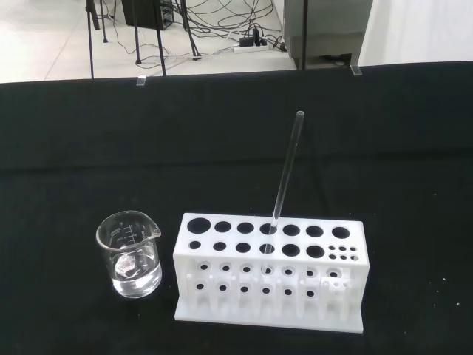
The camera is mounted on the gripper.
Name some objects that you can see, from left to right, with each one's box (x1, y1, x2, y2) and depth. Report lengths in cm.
- glass beaker: [96, 211, 162, 298]; 60.3 cm
- power strip: [234, 44, 270, 54]; 294.3 cm

